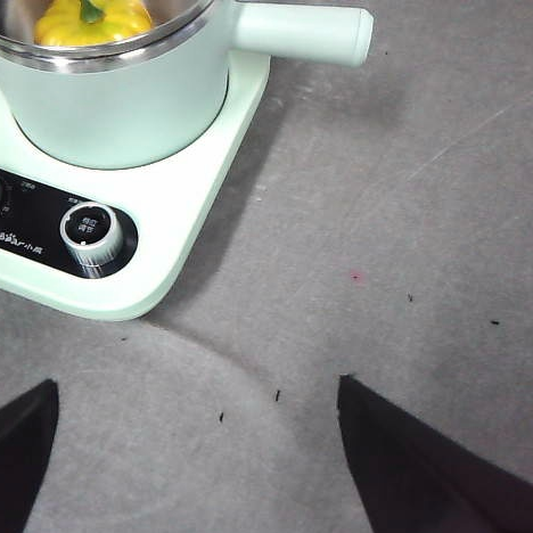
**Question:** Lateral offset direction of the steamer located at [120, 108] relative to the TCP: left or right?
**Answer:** left

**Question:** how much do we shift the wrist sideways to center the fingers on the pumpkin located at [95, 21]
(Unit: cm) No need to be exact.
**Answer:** left: 6 cm

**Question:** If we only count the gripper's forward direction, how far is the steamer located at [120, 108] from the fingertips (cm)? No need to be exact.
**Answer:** 20 cm

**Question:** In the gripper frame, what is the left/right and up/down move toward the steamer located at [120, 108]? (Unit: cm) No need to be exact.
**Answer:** left: 4 cm, up: 5 cm

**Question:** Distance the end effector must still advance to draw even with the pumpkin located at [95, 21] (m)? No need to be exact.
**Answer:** 0.25 m

